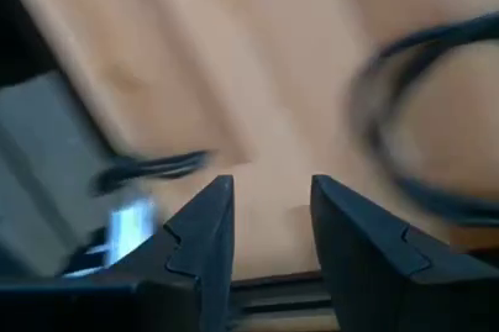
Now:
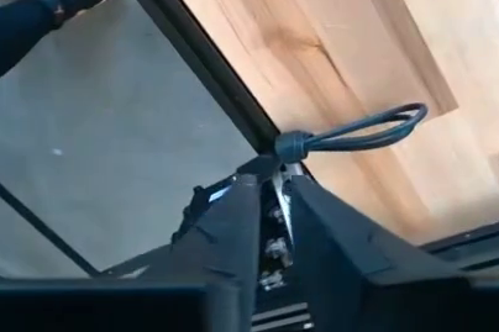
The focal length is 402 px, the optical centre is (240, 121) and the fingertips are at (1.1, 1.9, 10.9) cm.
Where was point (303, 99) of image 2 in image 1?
[140, 124]
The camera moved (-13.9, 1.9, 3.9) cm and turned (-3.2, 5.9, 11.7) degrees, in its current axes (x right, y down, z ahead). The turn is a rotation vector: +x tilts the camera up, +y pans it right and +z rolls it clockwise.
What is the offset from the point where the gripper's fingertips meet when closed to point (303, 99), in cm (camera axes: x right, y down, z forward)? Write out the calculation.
In image 1: (140, 124)
Lens distortion: small
With the camera's turn undone = (140, 124) rotated by (3.2, -5.9, -11.7) degrees = (96, 127)
Parallax in x = 96 - 303 = -207 px
Pixels from centre = 96 - 240 = -144 px
Depth = (focal length * move right - pixels from centre * move ahead) / parallax = (402 * (-13.9) - (-144) * 3.9) / (-207) = (-5587.8 - (-561.6)) / (-207) = -5026.2 / (-207) = 24.3 cm
Right of the camera = (x - centre x) * depth / focal length = (303 - 240) * 24.3 / 402 = 3.8 cm
Down from the camera = (y - centre y) * depth / focal length = (99 - 121) * 24.3 / 402 = -1.3 cm
Offset = (right, down, depth) - fingertips = (3.8, -1.3, 24.3) - (1.1, 1.9, 10.9) = (2.7, -3.2, 13.4) cm
If I closed now, would that point be between the fingertips? no
